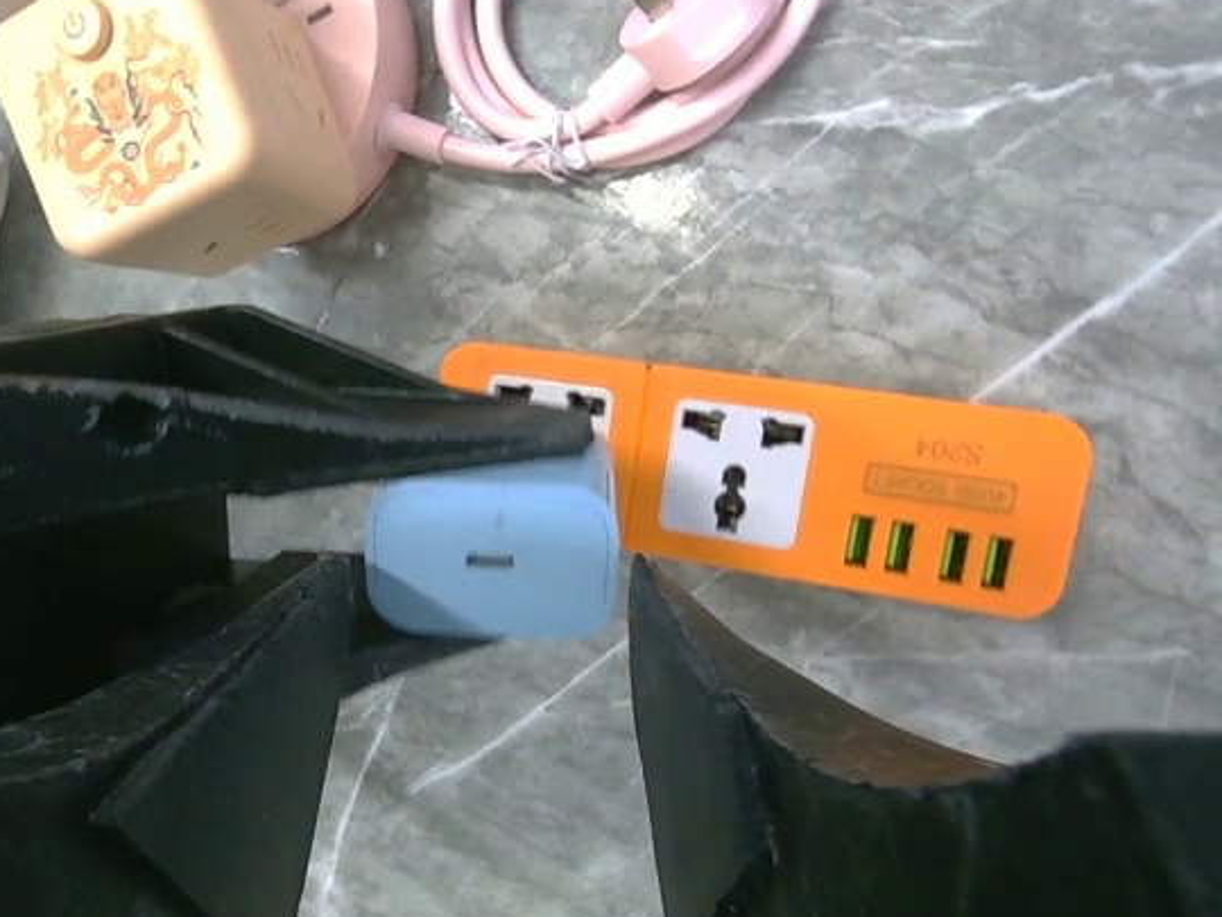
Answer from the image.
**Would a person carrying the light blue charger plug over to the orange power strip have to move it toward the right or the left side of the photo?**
right

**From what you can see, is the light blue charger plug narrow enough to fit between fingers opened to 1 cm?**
No

